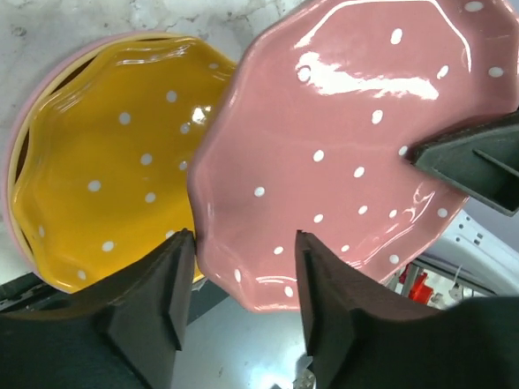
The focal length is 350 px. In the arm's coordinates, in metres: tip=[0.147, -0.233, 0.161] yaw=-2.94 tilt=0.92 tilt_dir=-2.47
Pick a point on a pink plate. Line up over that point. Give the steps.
Pink plate: pixel (379, 65)
Where the gripper would land: (215, 223)
Offset right in the image ≈ 0.077 m
Offset up in the image ≈ 0.064 m
Image right, in the arm's axes = (cos(yaw), sin(yaw)) = (cos(-2.94), sin(-2.94)) = (-0.980, -0.200)
Image up, in the arm's axes = (-sin(yaw), cos(yaw)) = (0.200, -0.980)
Move = offset right × image right + offset up × image up = 0.077 × (-0.980, -0.200) + 0.064 × (0.200, -0.980) = (-0.063, -0.078) m
Target = tip + move = (0.147, -0.233) + (-0.063, -0.078) = (0.084, -0.311) m
Distance to move = √((-0.063)² + (-0.078)²) = 0.100 m
Lined up before moving (within 0.02 m)? 0.100 ≥ 0.02, so no
